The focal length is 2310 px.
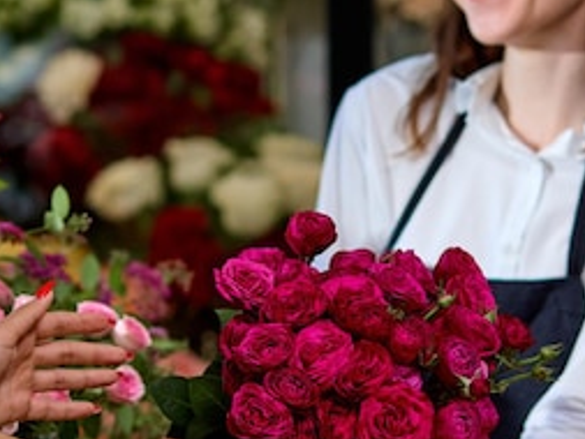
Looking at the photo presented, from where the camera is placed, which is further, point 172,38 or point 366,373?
point 172,38

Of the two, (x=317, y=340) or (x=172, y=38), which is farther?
(x=172, y=38)

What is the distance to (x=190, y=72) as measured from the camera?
169 inches

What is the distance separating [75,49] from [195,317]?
626 millimetres

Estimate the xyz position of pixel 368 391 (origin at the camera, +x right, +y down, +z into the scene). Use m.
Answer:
(0.06, 0.14, 1.83)

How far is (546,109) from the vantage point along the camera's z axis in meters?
2.67

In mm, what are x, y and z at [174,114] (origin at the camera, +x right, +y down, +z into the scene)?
(-219, -195, 4277)

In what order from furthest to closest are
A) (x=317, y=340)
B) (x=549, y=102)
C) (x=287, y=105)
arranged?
(x=287, y=105) > (x=549, y=102) > (x=317, y=340)

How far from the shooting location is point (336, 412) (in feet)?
6.02

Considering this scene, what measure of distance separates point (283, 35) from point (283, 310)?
2.43 m

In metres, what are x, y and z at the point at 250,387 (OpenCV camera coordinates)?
(-0.03, 0.13, 1.84)

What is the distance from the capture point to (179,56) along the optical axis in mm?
4289

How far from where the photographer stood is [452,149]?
269cm

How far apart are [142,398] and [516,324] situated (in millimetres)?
431

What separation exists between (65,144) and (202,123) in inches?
10.3

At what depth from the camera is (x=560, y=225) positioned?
258cm

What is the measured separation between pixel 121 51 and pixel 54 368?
2.38m

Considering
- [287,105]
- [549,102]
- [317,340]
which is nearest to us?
[317,340]

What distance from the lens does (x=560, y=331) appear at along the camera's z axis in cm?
248

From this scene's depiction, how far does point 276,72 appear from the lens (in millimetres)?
4242

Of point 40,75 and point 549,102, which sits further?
point 40,75

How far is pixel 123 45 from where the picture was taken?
4.31 m

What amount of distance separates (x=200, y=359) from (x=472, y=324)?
200cm
